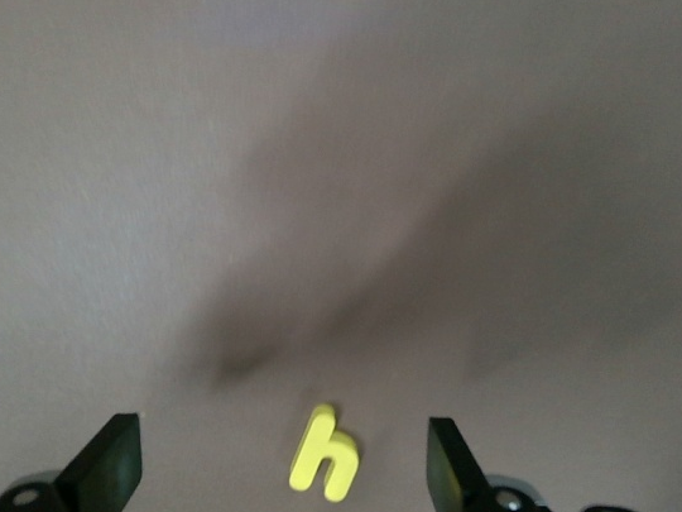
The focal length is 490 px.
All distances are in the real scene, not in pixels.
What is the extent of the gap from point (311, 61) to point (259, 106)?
0.024 metres

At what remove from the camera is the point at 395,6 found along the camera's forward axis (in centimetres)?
16.5

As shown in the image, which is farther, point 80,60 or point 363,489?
point 363,489

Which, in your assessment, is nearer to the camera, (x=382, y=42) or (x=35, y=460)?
(x=382, y=42)

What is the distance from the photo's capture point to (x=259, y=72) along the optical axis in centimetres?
16.7

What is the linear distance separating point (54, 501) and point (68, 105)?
0.128m

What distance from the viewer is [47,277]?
17.6cm

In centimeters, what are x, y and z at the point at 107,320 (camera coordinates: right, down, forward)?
(-8.8, 2.4, 18.0)

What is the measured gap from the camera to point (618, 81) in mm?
173

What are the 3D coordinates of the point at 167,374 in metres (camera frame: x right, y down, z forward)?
(-0.067, 0.046, 0.185)

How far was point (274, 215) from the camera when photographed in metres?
0.176

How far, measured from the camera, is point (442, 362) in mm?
189

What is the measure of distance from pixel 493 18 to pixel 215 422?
179 millimetres

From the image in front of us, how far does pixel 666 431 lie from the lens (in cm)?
19.8

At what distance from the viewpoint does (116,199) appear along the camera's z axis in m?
0.172

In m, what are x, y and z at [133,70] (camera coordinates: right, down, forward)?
(-0.072, -0.064, 0.165)

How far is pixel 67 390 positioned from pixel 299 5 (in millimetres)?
166

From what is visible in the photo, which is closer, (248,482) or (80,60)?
(80,60)

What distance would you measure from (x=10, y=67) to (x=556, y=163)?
0.640 ft

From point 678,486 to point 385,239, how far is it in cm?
15.7

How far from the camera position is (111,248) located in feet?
0.575
